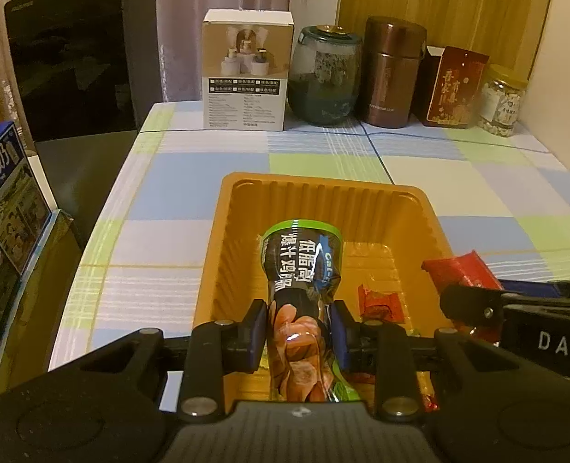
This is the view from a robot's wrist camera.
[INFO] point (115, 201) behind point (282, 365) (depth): 10.7 inches
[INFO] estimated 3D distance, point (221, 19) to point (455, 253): 17.4 inches
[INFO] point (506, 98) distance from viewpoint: 22.0 inches
